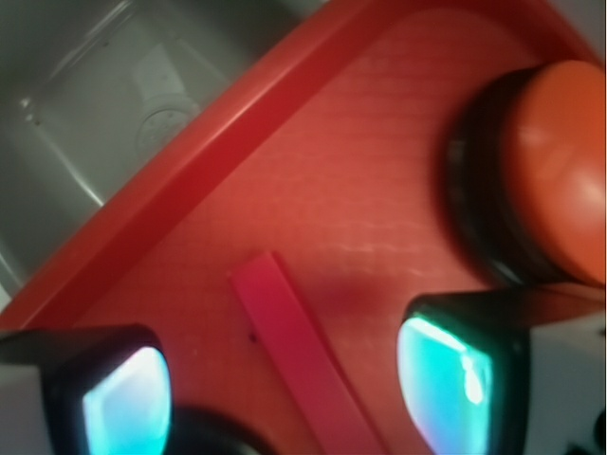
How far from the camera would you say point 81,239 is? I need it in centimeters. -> 9.5cm
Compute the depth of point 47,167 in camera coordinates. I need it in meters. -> 0.174m
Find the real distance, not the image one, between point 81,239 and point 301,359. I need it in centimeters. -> 7.6cm
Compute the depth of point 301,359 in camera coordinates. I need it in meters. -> 0.080m
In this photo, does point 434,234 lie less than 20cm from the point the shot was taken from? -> yes
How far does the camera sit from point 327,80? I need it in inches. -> 4.5in
